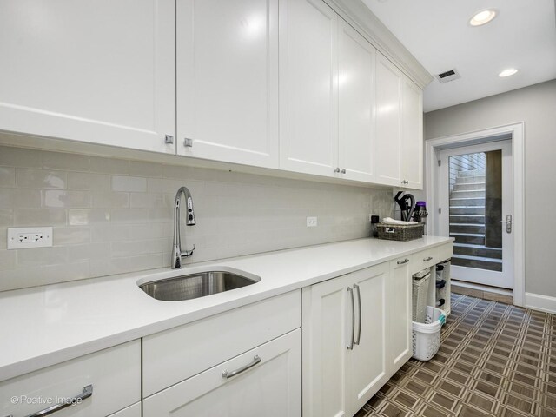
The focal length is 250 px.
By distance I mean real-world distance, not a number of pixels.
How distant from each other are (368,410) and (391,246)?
1.11 m

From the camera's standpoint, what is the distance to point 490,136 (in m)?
3.31

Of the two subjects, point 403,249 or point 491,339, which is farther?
point 491,339

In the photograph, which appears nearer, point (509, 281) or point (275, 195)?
point (275, 195)

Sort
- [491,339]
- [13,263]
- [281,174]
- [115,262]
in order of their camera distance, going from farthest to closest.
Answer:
[491,339], [281,174], [115,262], [13,263]

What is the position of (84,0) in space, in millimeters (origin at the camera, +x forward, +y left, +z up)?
(833, 634, 682)

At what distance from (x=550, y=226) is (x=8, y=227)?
4503 mm

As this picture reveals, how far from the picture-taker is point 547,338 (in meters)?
2.32

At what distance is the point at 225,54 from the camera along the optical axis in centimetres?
116

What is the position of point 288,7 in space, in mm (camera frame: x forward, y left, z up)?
(1426, -61, 1128)

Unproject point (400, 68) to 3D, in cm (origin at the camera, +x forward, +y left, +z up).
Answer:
(243, -117, 134)

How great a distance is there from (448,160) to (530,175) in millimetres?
973

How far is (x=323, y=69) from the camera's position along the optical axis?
5.37 ft

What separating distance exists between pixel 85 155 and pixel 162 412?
1012mm

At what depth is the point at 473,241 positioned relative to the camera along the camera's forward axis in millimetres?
3631

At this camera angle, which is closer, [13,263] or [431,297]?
[13,263]

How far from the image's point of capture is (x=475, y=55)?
7.79 ft

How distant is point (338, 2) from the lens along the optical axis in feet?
5.56

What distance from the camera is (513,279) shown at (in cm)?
315

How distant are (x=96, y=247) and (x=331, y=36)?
183cm

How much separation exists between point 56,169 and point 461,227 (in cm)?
448

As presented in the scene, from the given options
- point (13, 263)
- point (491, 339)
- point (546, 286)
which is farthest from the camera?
point (546, 286)

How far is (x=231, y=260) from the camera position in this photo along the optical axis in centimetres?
148
